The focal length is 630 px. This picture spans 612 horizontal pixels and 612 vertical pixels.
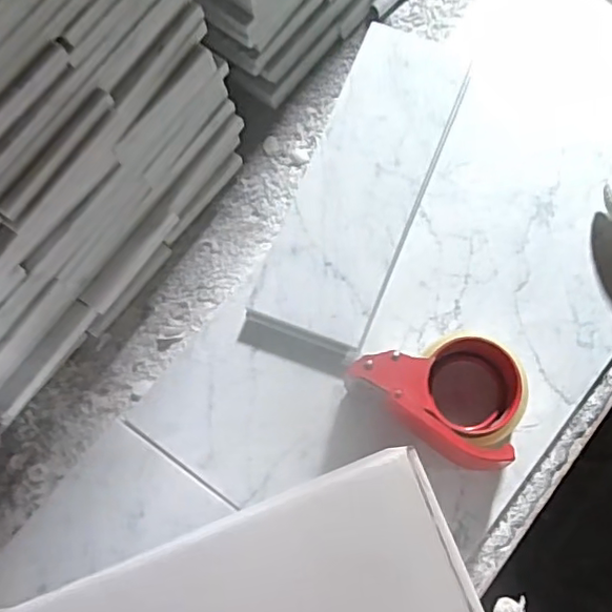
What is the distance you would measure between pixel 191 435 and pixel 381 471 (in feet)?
0.681

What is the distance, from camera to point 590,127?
0.611 metres

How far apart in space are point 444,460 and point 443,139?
0.303 m

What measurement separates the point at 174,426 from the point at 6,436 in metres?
0.146

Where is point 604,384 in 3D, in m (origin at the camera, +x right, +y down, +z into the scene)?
(0.270, 0.069, 0.529)

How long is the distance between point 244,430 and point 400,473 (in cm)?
18.5

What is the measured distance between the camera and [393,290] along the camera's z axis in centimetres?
56.6

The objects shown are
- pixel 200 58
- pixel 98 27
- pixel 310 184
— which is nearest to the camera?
pixel 98 27

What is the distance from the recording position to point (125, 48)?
1.561 feet

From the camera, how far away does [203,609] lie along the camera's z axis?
392mm

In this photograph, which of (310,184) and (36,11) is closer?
(36,11)

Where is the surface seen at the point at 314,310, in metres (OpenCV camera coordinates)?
(0.011, 0.007, 0.551)

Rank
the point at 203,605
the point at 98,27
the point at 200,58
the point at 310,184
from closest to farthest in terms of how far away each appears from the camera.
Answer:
the point at 203,605 → the point at 98,27 → the point at 200,58 → the point at 310,184

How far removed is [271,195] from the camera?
0.638m

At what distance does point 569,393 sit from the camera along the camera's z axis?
1.722ft

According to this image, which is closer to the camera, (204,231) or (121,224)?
(121,224)

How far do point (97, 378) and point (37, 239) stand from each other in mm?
154

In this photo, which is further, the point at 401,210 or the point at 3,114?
the point at 401,210

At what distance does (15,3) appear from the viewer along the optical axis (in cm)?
40.5

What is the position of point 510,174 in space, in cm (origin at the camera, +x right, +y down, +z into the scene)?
(19.8, -12.3, 60.6)

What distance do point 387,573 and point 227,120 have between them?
40.6cm

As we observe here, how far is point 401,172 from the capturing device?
593 millimetres

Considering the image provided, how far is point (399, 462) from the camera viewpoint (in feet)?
1.315
